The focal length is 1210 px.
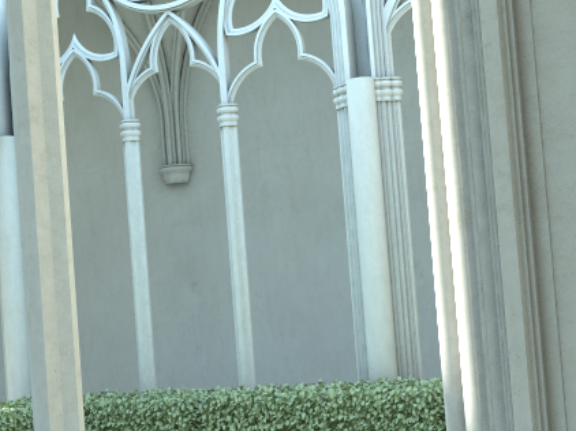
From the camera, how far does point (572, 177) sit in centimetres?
340

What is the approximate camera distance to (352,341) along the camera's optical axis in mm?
17320

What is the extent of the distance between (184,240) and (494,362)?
15.2 metres

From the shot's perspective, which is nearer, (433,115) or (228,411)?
(433,115)

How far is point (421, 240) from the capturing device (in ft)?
55.7

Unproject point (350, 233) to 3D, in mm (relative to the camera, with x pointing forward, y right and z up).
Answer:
(12935, 656, -199)

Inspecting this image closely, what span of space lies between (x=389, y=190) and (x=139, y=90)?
729cm

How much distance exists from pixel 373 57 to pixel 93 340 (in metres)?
8.28

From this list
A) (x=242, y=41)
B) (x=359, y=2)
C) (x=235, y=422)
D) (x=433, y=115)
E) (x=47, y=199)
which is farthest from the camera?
(x=242, y=41)

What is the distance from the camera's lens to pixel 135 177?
553 inches

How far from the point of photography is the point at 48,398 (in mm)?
4283

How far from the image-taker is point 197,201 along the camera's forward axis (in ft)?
60.5

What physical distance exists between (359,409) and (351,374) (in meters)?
5.53

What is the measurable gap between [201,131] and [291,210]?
194cm

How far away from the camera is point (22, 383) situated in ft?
46.8

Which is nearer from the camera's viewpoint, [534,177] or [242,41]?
[534,177]

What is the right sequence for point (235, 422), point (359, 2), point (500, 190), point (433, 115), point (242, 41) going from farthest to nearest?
point (242, 41) > point (359, 2) > point (235, 422) > point (433, 115) > point (500, 190)

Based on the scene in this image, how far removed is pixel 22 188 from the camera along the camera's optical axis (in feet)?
14.3

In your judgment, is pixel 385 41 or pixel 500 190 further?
pixel 385 41

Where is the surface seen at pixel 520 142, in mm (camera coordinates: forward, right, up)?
(3422, 646, 202)

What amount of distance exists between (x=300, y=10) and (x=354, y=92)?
5.51 meters

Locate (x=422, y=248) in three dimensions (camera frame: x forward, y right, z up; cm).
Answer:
(1697, 186, -47)

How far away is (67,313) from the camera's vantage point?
4.35 m
